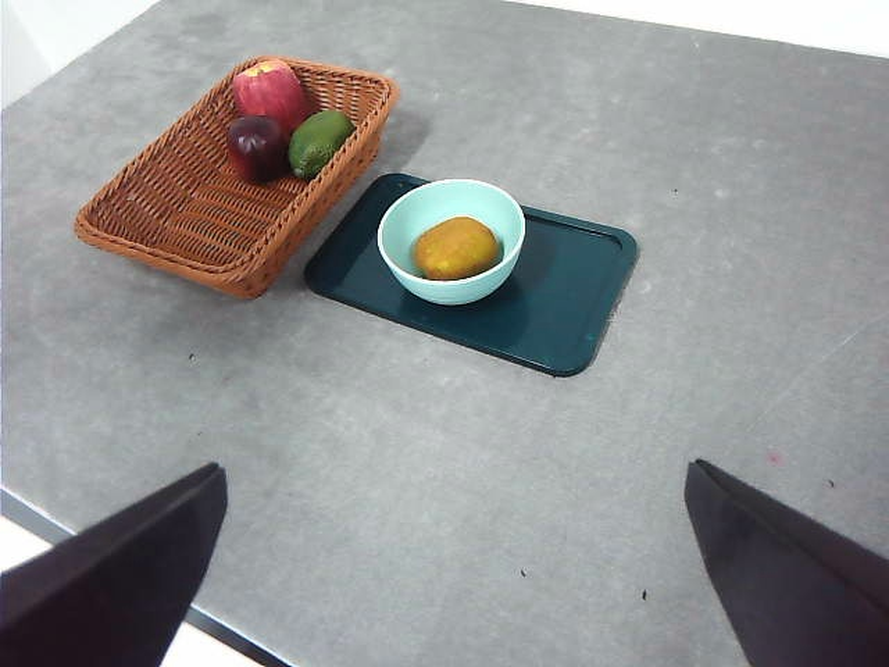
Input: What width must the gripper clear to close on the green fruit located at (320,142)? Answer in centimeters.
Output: about 4.5 cm
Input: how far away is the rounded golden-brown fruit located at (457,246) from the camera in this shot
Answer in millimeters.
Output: about 508 mm
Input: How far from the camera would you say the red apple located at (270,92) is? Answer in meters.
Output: about 0.622 m
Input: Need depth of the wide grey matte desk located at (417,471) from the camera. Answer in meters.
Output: about 0.446 m
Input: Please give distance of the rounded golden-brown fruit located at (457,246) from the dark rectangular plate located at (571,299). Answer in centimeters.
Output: about 10.5 cm
